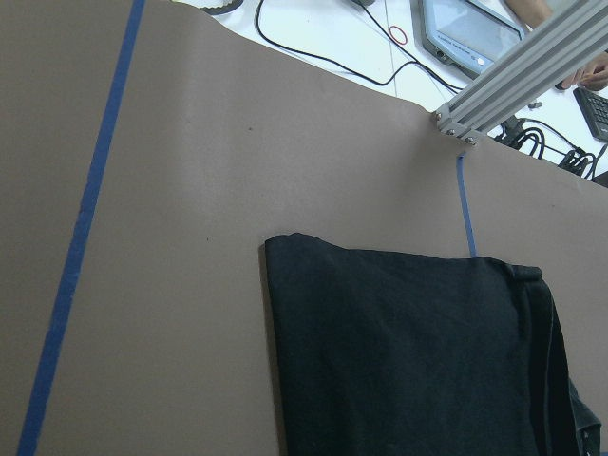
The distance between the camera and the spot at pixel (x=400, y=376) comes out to 378 mm.
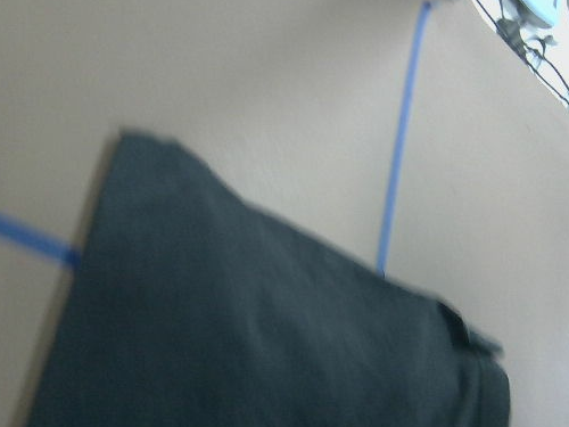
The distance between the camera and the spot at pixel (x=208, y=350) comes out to 287 mm.
